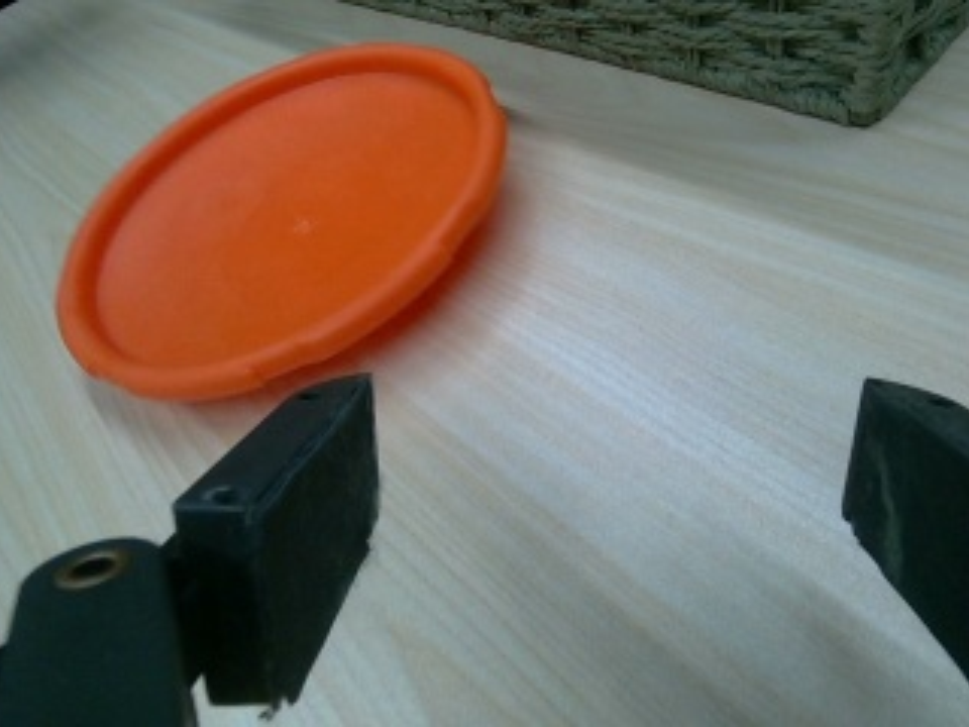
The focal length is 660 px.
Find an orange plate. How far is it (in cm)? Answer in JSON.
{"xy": [292, 210], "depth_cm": 22.3}
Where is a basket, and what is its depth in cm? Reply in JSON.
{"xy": [828, 59], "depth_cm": 18.2}
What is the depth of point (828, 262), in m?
0.165
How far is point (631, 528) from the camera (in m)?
0.137
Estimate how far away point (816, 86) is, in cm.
19.1
